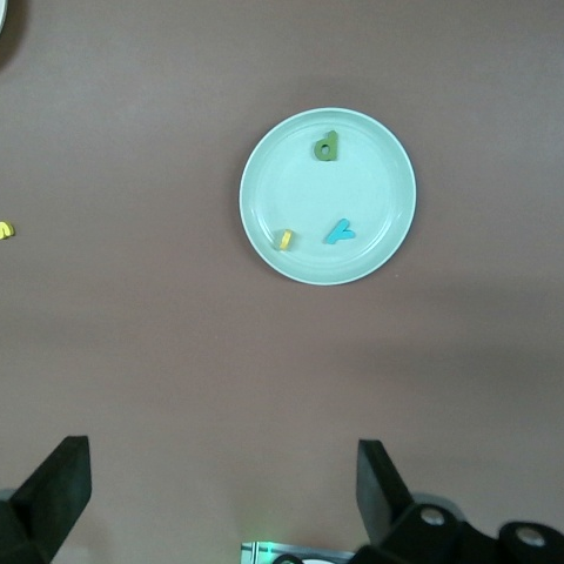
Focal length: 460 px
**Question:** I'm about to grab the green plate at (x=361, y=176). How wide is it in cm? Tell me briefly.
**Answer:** I'd estimate 20.0 cm.

